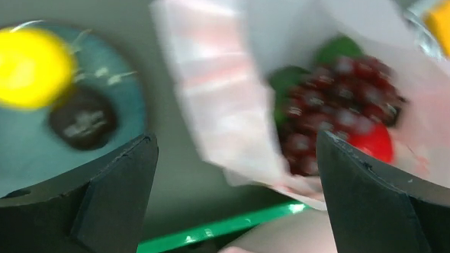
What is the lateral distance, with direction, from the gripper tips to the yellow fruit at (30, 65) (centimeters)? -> That's 18.0 cm to the left.
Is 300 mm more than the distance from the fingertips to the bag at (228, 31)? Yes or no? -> yes
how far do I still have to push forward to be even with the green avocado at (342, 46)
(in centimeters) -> I'd say 17.7 cm.
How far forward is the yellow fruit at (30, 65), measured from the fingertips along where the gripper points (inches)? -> I'd say 4.2 in.
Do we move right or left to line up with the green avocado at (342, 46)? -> For the green avocado at (342, 46), it's right.
